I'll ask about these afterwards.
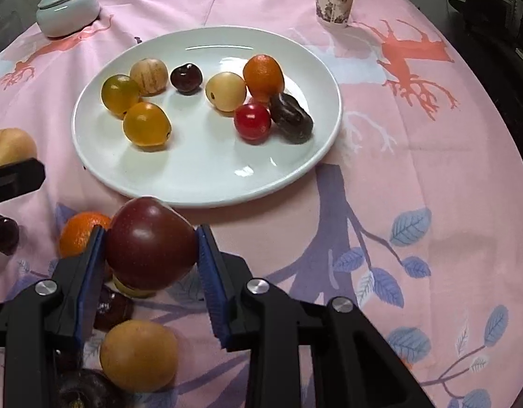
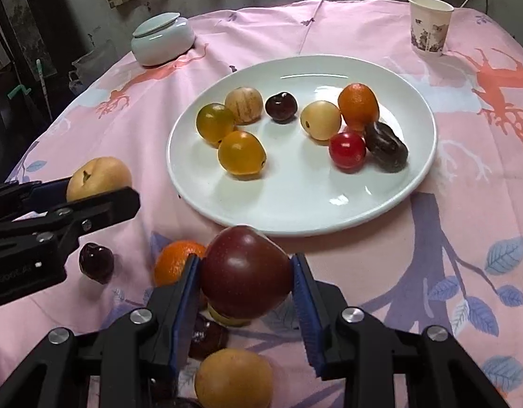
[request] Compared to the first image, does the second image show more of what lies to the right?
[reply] No
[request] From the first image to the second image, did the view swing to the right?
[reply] No
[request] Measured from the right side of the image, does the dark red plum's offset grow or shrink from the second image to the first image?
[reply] Grow
